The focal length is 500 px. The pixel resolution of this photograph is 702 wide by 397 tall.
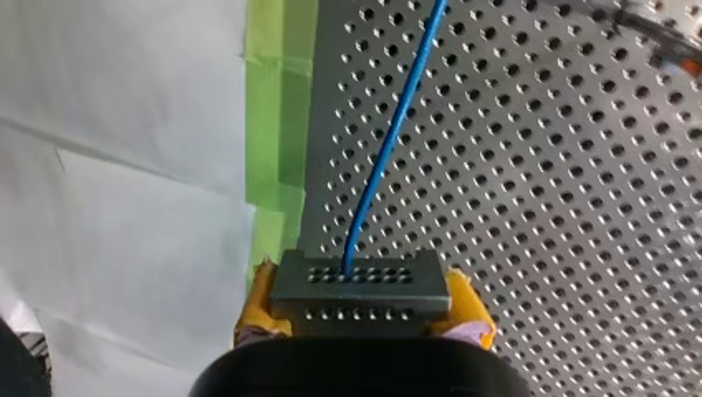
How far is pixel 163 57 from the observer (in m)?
0.379

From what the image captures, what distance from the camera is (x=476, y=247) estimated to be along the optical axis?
388 millimetres

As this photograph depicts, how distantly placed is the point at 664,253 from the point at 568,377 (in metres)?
0.136

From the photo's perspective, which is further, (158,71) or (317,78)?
(158,71)

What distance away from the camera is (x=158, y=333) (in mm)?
536

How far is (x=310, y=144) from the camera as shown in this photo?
0.382 meters

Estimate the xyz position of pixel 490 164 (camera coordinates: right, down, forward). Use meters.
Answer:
(0.098, -0.034, 0.355)

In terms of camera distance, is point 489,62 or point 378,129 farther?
point 378,129

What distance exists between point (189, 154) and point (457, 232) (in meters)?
0.227

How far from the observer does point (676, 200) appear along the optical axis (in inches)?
13.28

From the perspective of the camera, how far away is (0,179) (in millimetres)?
485

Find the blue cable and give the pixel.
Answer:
(398, 124)

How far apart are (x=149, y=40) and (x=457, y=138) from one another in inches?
9.45

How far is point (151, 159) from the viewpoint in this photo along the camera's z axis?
425 mm

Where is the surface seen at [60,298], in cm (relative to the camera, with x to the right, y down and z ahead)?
(-33.1, 9.8, 56.7)

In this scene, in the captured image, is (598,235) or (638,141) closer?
(638,141)

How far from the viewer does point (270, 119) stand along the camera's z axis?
0.380 meters

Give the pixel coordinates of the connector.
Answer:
(360,288)

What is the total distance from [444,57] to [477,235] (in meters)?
0.136
